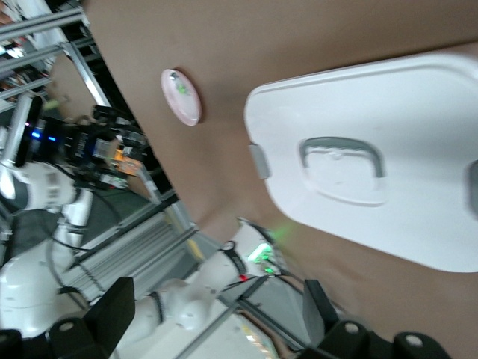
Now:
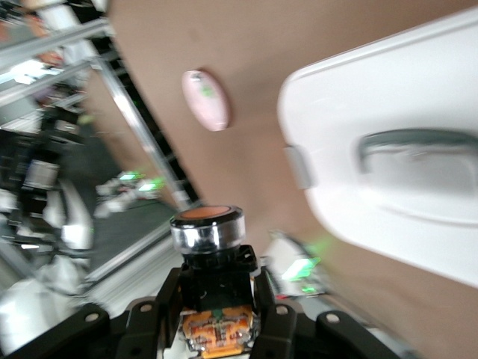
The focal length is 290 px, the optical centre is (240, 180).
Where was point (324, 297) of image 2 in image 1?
[281, 278]
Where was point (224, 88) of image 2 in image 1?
[198, 88]
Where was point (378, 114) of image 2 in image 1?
[313, 125]
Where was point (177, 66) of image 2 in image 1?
[154, 63]
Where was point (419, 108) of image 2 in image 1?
[338, 123]
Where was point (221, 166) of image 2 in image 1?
[193, 158]
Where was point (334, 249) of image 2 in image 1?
[291, 233]
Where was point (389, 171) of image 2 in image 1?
[322, 166]
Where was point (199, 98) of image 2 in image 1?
[175, 94]
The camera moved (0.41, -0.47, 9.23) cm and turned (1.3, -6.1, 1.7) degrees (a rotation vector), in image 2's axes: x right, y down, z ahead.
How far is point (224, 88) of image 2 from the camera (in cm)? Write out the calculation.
Match in image 1: (198, 88)
Lens distortion: small
Without the rotation = (198, 88) rotated by (-1.3, 6.1, -1.7) degrees = (227, 97)
Shift in y = 97 − 88 = 9 px, too small to triangulate
Estimated depth ≈ 73.2 cm
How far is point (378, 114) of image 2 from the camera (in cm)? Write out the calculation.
Match in image 1: (313, 125)
Lens distortion: small
Without the rotation = (313, 125) rotated by (-1.3, 6.1, -1.7) degrees = (345, 127)
Shift in x = 345 − 378 = -33 px
Pixels from centre = 345 − 240 = 105 px
Depth = (focal length × move right − pixels from centre × move ahead) ÷ shift = (290 × 0.41 − 105 × 9.23) ÷ (-33) = (118.9 − 969.15) ÷ (-33) = -850.25 ÷ (-33) = 25.8 cm
